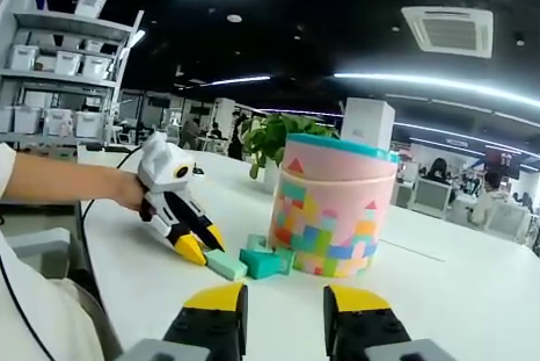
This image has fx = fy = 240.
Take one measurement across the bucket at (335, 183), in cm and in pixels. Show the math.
Actual size ≈ 18.2 cm
Edge pixels: (274, 195), (384, 219)
Size in the image = √((384 − 274)² + (219 − 195)²) = 113 px
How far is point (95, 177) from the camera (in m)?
0.312
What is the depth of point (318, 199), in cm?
33.8
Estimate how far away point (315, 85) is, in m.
5.215
